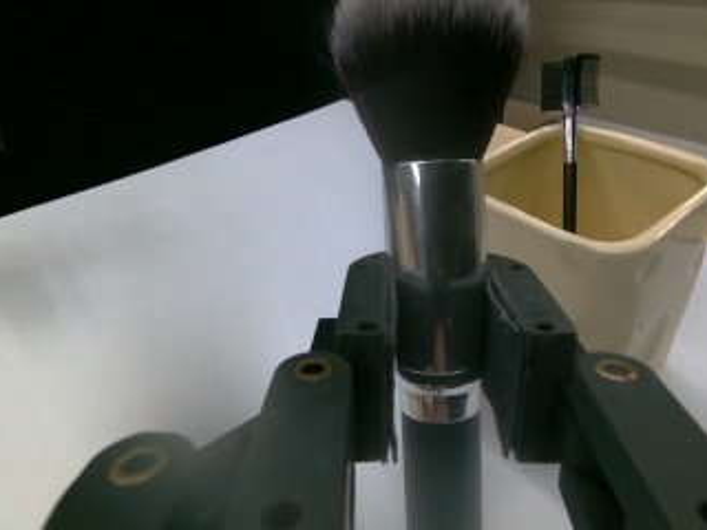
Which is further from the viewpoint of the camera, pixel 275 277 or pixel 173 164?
pixel 173 164

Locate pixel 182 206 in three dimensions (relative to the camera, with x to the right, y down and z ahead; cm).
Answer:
(-15.5, -5.3, 45.0)

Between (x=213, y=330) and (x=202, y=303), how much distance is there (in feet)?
0.102

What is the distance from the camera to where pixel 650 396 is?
6.0cm

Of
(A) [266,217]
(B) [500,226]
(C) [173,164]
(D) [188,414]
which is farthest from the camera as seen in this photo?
(C) [173,164]

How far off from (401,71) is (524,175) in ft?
0.512

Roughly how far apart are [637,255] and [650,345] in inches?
2.52

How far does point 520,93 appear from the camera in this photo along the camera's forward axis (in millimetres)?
1661

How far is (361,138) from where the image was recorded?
51.1 cm

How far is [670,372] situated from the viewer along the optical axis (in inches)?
8.83

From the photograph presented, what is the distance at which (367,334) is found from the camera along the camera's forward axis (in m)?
0.072

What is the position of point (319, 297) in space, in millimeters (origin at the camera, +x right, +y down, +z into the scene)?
(-22, 21, 315)

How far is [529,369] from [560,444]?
0.013m

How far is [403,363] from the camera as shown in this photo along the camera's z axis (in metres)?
0.085

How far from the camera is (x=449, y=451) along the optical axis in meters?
0.081

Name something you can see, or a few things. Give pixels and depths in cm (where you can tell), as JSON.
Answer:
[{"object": "makeup brush", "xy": [431, 221], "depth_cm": 7.5}, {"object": "cup", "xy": [632, 237]}]

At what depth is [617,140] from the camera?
7.84 inches

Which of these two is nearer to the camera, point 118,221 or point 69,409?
point 69,409
